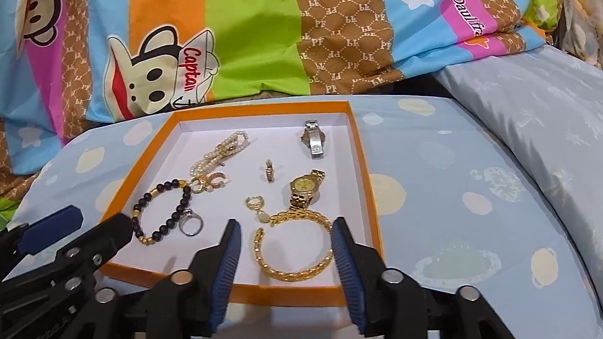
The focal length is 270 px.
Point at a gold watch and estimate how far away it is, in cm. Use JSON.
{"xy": [304, 187], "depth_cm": 21.0}
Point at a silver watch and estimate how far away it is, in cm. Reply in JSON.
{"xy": [314, 137], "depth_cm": 25.7}
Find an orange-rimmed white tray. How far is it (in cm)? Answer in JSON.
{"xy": [292, 245], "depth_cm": 18.4}
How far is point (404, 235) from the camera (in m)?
0.176
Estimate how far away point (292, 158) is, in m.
0.256
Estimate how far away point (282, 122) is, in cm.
29.2
